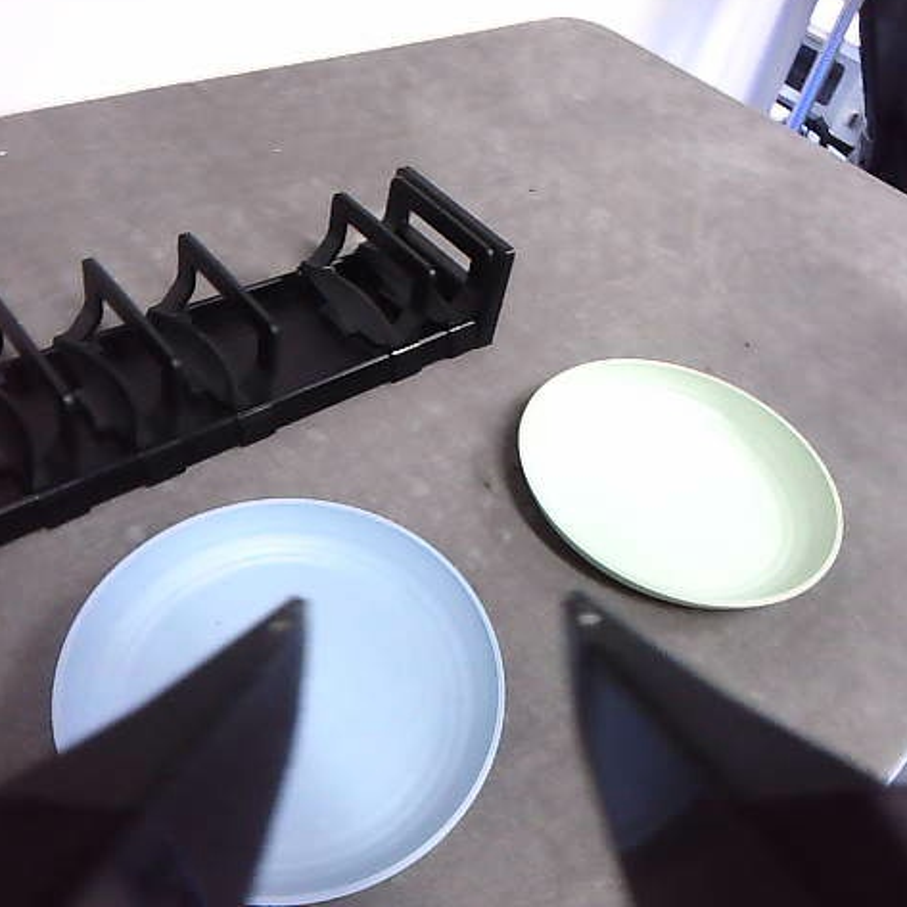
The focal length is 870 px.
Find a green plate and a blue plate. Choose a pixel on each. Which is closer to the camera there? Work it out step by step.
Green plate: pixel (683, 478), depth ≈ 55.6 cm
Blue plate: pixel (355, 685), depth ≈ 41.8 cm
Depths: 41.8 < 55.6
Closer: blue plate
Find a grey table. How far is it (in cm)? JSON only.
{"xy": [670, 200], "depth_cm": 81.1}
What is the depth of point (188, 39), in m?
0.792
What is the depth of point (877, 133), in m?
1.472
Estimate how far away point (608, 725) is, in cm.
10.8
